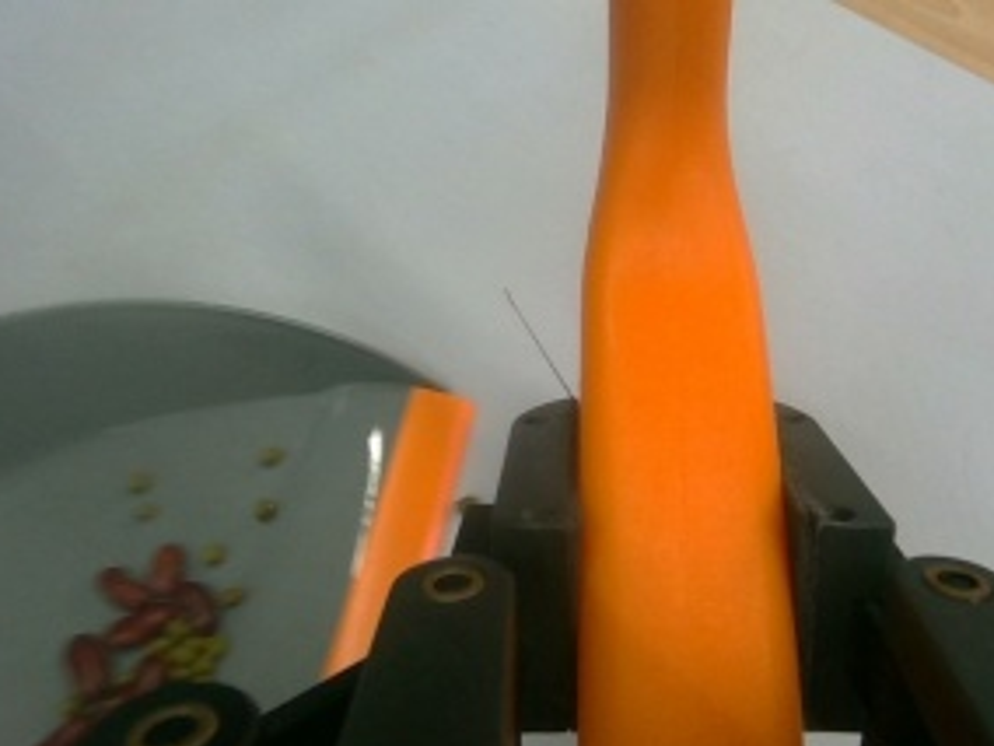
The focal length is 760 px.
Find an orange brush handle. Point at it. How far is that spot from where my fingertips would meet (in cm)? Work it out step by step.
Where the fingertips would meet: at (650, 464), depth ≈ 11.2 cm
Orange brush handle: at (691, 716), depth ≈ 7.3 cm
Forward = object depth − fingertip depth = 7.3 − 11.2 = -3.9 cm
Right of the fingertips ≈ 0.1 cm
Down from the fingertips ≈ 2.2 cm
Straight-line distance = √(forward² + right² + down²) = √((-3.9)² + 0.1² + 2.2²) = 4.5 cm
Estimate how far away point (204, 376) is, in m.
0.212
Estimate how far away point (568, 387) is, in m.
0.208
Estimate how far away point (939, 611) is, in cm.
6.6
